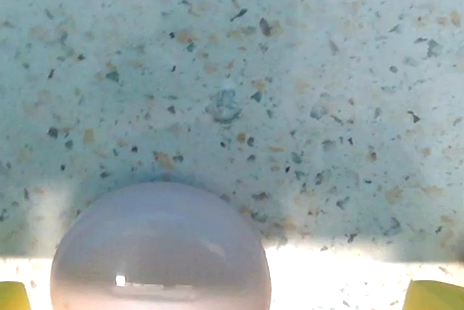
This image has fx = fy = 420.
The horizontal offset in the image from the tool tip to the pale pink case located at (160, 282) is 1 centimetre to the left.
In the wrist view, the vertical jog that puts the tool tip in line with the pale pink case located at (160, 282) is 1 centimetre up.
